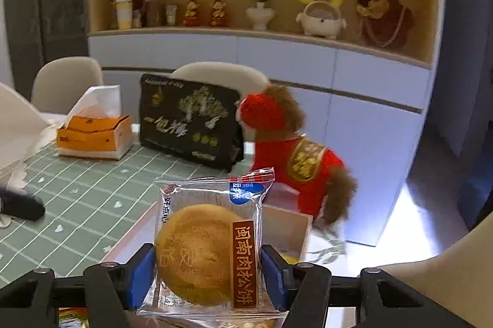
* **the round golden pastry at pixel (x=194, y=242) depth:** 5.1 in
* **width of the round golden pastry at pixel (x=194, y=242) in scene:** 1.3 in
